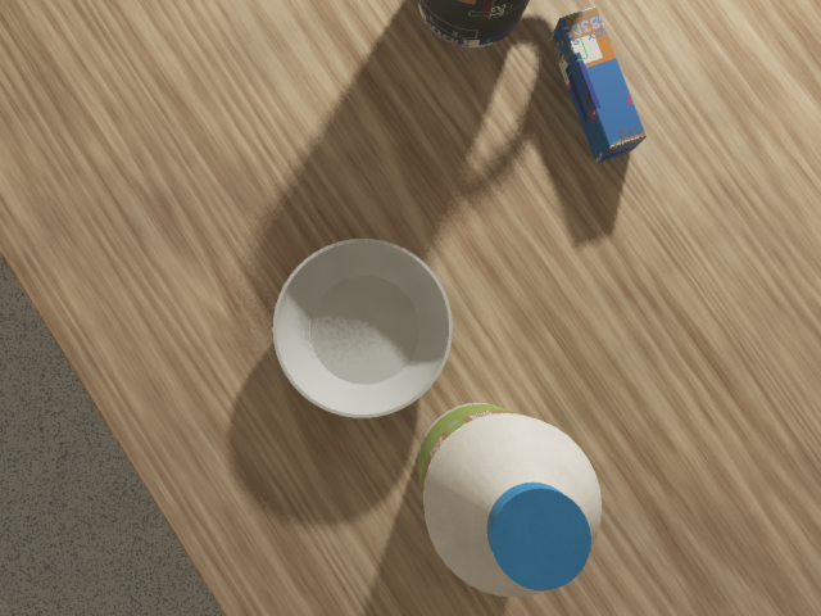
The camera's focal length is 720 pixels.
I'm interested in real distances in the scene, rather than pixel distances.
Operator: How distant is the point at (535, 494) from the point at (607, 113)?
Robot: 9.8 inches
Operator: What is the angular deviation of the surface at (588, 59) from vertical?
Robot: 90°
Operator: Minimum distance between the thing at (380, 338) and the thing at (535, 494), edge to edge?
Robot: 0.6 inches
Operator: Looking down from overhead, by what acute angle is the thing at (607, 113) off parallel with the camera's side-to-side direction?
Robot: 71°
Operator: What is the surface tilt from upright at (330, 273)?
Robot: 48°
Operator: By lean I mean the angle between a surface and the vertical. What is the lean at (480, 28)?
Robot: 4°
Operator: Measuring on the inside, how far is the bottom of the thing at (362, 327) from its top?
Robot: 0.8 inches
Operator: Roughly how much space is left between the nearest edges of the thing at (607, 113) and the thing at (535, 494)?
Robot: 6.0 inches
